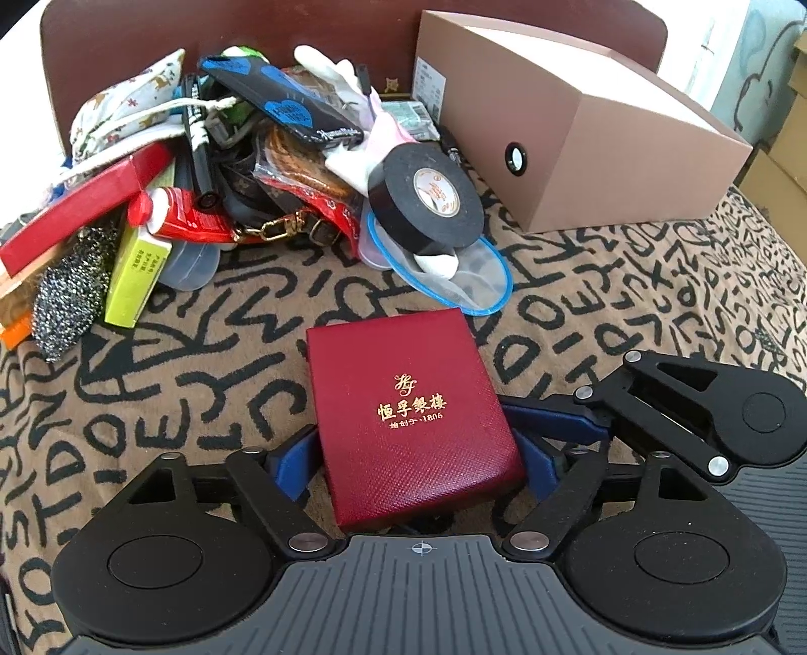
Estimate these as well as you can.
Q: For my lab report, what is the width of the dark red jewellery box at (416, 435)? In centimetres, please.
A: 6
Q: Could you estimate how far the brown box at (618, 146) is from the camera? In centimetres, please.
A: 21
Q: the dark red jewellery box at (416, 435) vs the brown headboard, which is further away
A: brown headboard
Q: The brown box at (618, 146) is how far from the brown headboard at (385, 28)? In centimetres, please.
A: 29
